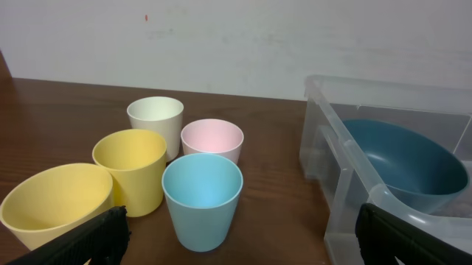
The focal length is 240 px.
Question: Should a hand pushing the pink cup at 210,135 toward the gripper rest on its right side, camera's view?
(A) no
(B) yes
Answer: A

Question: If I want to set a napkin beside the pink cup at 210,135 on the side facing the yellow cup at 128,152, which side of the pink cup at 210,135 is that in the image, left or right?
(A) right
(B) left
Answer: B

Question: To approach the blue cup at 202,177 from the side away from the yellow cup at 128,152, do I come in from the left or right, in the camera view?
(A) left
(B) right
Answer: B

